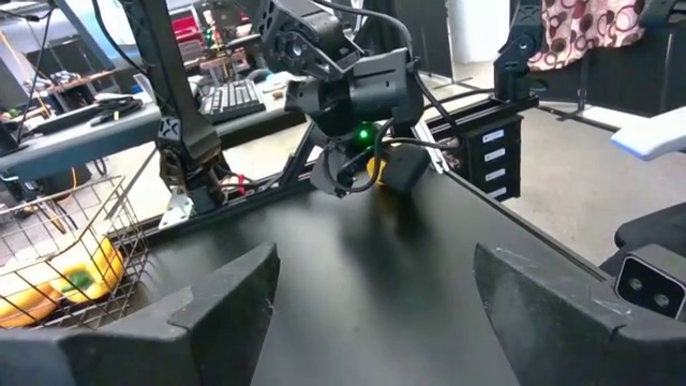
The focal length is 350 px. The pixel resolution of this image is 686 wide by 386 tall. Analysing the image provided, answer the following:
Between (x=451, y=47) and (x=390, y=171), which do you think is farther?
(x=451, y=47)

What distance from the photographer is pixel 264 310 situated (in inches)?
3.66

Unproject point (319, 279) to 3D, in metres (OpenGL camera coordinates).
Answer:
(-0.029, -0.092, -0.389)

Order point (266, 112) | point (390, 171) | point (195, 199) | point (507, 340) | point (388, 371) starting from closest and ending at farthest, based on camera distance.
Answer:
point (507, 340), point (388, 371), point (390, 171), point (195, 199), point (266, 112)

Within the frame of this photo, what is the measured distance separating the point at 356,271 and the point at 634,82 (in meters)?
2.701

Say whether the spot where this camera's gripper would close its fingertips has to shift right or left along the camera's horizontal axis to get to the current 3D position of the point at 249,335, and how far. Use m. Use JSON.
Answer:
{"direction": "left", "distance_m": 0.033}

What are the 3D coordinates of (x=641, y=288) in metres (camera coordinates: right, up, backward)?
(0.217, -0.068, -0.252)

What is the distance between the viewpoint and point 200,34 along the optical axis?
11.966 ft

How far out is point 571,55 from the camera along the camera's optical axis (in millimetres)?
2472

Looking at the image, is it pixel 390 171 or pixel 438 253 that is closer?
pixel 438 253

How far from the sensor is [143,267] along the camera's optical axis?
1.621 ft

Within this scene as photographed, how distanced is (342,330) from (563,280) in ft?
0.894

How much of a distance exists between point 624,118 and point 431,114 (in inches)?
91.09

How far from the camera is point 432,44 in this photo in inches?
134.80

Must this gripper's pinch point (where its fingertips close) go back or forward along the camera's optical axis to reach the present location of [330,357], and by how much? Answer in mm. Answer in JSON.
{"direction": "forward", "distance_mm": 192}

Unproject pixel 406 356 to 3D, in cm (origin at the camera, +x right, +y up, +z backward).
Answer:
(5.0, -13.3, -28.7)

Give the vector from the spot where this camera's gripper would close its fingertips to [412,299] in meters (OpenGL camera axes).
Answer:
(0.054, -0.081, -0.227)

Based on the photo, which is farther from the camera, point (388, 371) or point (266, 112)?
point (266, 112)

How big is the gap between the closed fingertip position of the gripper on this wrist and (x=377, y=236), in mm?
327

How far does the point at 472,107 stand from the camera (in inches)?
26.70

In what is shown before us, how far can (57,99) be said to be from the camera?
3.607 meters

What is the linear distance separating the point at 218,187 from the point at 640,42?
8.733 ft

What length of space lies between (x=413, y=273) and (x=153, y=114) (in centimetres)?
71.1

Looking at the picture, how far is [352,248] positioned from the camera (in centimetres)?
42.4

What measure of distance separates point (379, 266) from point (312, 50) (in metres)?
0.239

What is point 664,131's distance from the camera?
49.0 centimetres

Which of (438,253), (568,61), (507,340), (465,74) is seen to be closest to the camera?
(507,340)
